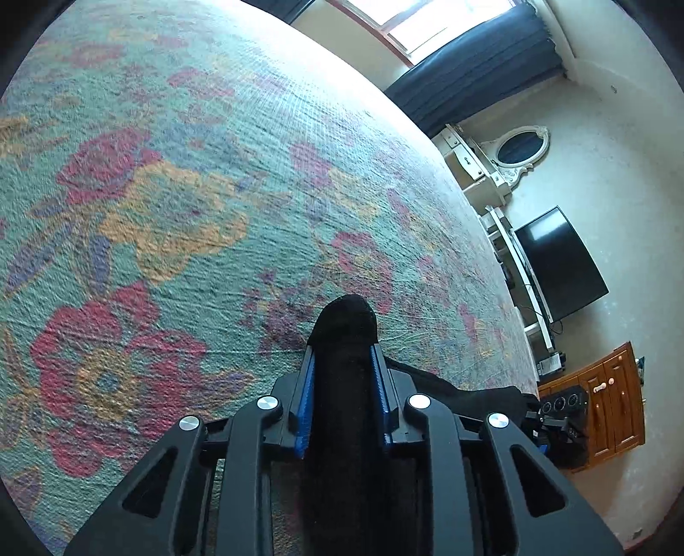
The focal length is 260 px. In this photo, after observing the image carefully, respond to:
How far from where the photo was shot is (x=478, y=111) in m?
2.392

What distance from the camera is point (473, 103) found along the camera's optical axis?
2.278m

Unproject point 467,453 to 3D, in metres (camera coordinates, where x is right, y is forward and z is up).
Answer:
(0.041, 0.065, -0.055)

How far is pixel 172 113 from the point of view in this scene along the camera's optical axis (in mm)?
138

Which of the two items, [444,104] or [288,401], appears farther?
[444,104]

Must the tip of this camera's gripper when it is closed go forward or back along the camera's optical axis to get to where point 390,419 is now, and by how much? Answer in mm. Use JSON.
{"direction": "back", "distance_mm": 54}

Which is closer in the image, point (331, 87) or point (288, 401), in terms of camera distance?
point (288, 401)

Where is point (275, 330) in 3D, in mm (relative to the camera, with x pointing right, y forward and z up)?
(-37, 143, -25)

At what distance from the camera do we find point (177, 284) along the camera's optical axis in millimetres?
111

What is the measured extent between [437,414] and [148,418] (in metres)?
0.112

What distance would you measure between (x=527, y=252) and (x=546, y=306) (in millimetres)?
490

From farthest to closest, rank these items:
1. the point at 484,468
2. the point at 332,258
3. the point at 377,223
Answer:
the point at 377,223, the point at 332,258, the point at 484,468

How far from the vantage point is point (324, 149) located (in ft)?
0.894

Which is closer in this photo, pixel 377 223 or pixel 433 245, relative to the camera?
pixel 377 223

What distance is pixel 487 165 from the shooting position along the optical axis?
2.243 m

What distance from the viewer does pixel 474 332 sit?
375 millimetres

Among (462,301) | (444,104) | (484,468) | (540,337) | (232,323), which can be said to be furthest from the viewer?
(444,104)

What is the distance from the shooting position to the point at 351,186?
10.88 inches

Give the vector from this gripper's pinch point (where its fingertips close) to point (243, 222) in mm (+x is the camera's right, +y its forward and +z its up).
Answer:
(-62, 24, 74)

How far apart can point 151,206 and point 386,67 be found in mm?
3083

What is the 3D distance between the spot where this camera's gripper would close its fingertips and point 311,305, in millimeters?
49

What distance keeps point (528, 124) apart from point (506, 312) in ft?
9.613

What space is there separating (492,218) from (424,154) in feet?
5.054

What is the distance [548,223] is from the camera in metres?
1.611

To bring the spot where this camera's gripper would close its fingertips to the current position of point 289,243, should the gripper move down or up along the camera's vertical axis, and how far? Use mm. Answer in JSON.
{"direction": "up", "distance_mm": 64}

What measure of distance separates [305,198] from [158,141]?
12.7 cm

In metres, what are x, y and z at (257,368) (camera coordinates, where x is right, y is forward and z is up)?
(-0.043, 0.126, -0.043)
